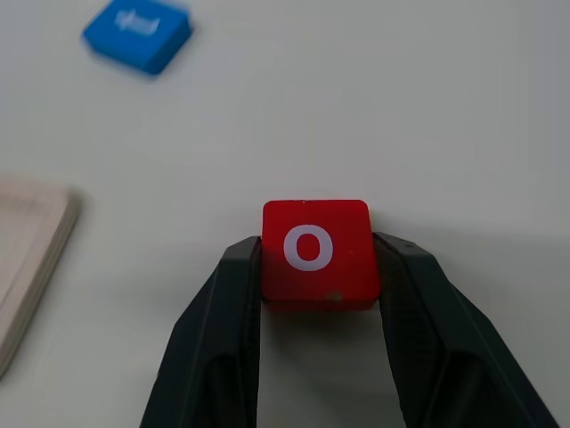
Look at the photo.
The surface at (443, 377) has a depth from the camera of 6.2 cm.
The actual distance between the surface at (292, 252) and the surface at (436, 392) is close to 4.5 cm.
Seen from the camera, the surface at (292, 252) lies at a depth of 9.4 cm.
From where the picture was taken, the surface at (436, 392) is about 6.3 cm away.
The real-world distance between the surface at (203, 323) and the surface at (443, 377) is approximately 4.4 cm.
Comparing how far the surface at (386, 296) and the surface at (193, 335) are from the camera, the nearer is the surface at (193, 335).
